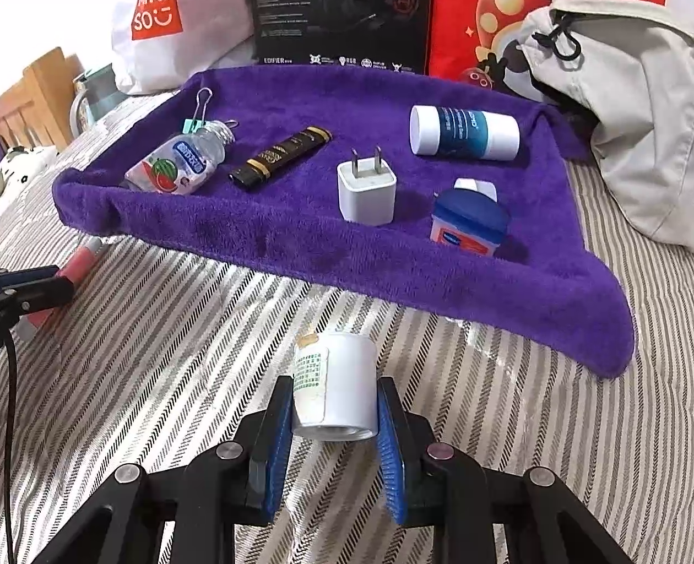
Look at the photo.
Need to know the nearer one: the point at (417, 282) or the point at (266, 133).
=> The point at (417, 282)
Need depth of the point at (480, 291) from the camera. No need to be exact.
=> 13 cm
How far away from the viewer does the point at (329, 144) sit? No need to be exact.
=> 24 cm
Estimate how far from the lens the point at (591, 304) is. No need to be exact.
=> 12 cm
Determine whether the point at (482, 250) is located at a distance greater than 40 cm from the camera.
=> No
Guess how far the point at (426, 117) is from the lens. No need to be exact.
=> 20 cm
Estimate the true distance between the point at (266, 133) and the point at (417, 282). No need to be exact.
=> 19 cm
